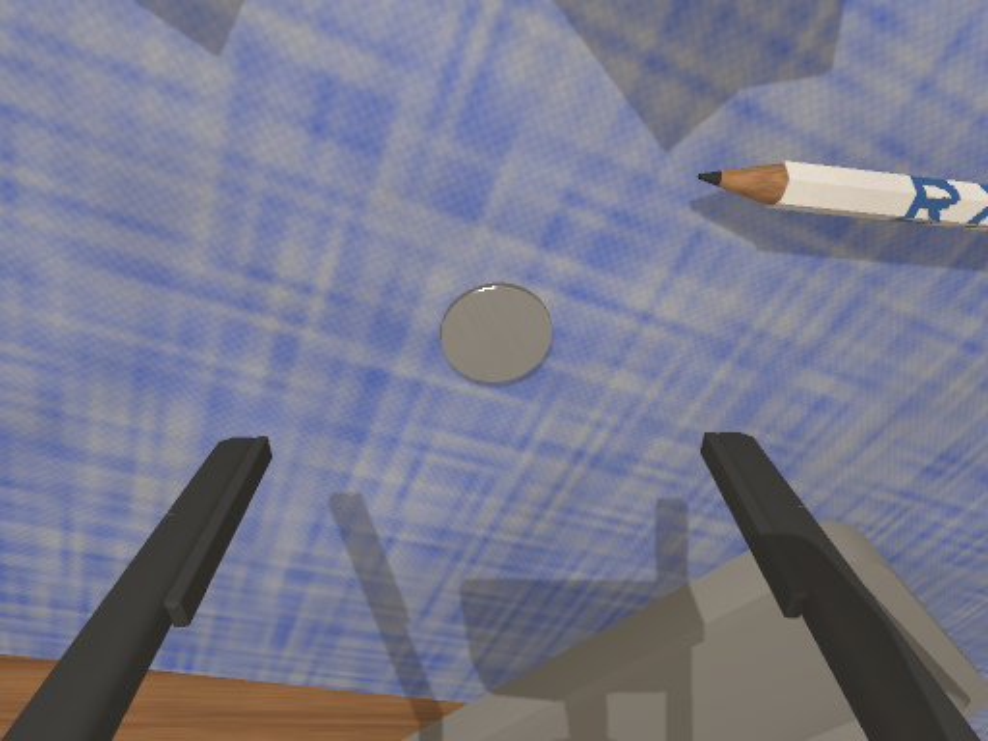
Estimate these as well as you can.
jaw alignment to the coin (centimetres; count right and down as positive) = 0.2, -0.8
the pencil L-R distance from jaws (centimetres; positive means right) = 6.7
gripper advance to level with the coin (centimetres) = 2.7
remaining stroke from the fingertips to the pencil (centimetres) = 2.3
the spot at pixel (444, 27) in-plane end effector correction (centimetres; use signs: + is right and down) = -0.6, -6.3
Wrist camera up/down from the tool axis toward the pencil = up
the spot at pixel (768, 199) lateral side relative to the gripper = right
